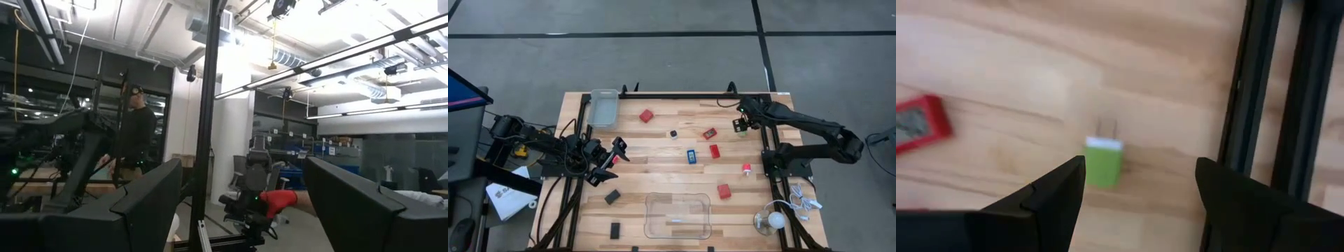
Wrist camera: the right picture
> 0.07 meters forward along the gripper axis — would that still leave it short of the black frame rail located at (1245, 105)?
Yes
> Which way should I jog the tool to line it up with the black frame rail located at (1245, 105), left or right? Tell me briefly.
My answer: right.
